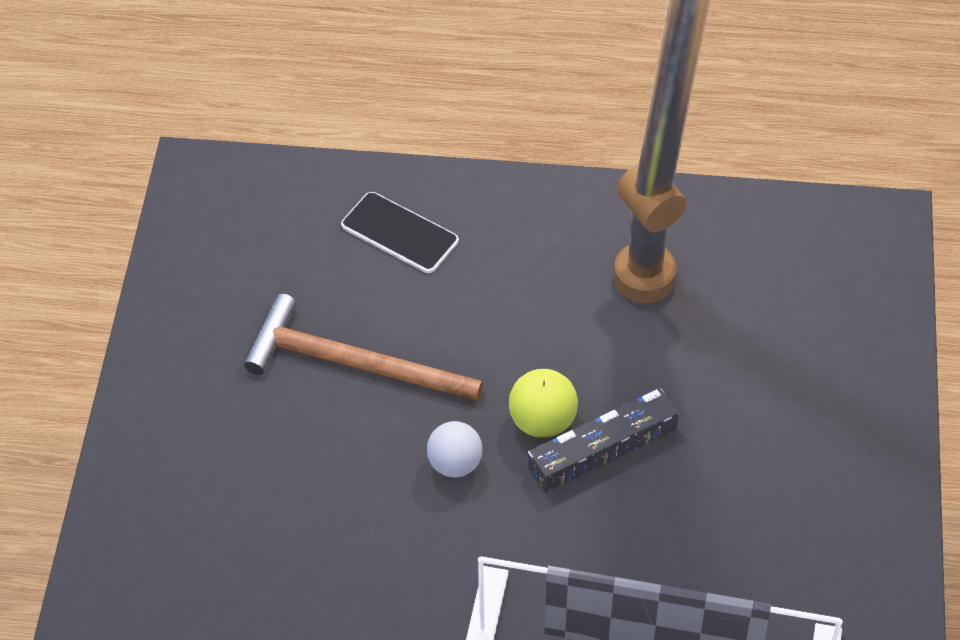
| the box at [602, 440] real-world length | 19 centimeters |
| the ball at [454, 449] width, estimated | 6 centimeters |
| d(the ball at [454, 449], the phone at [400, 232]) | 38 centimeters |
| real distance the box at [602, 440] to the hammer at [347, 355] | 34 centimeters |
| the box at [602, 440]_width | 5 centimeters |
